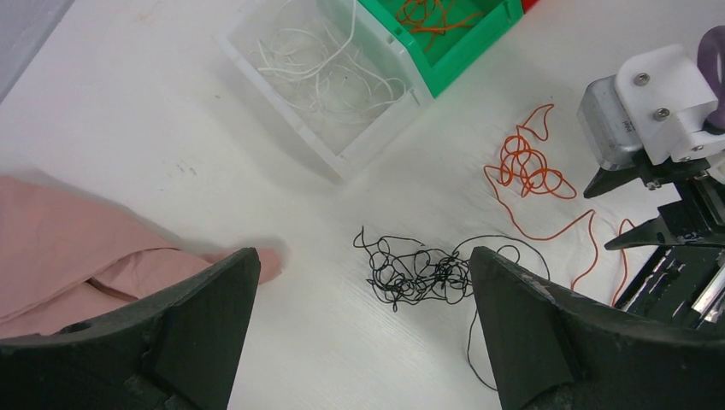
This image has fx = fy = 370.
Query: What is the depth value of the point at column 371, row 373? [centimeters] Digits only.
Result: 38.8
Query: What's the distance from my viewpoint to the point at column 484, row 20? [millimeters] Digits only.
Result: 347
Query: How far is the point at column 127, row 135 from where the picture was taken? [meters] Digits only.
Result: 0.430
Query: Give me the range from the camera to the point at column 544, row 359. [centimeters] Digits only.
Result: 8.6
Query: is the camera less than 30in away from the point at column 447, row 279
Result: Yep
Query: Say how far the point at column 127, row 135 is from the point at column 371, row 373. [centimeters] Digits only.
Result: 38.9
